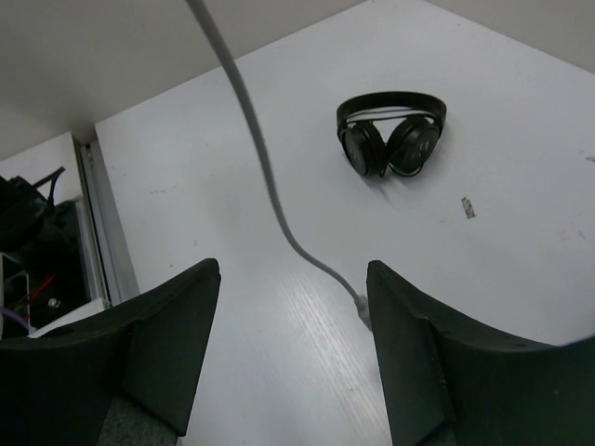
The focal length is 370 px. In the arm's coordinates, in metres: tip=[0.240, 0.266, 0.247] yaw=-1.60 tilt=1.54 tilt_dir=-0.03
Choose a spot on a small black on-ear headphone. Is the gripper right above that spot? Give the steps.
Small black on-ear headphone: at (407, 149)
Going straight down, the gripper lands at: (344, 399)
Error right in the image ≈ 0.096 m
Error up in the image ≈ 0.259 m
Image right, in the arm's axes = (cos(yaw), sin(yaw)) = (cos(-1.60), sin(-1.60)) = (-0.029, -1.000)
Image up, in the arm's axes = (-sin(yaw), cos(yaw)) = (1.000, -0.029)
Move = error right × image right + error up × image up = 0.096 × (-0.029, -1.000) + 0.259 × (1.000, -0.029) = (0.256, -0.104) m
Target = tip + move = (0.240, 0.266) + (0.256, -0.104) = (0.496, 0.162) m
Length of the move = √(0.256² + (-0.104)²) = 0.276 m
Lined up (within 0.02 m)? 0.276 ≥ 0.02, so no
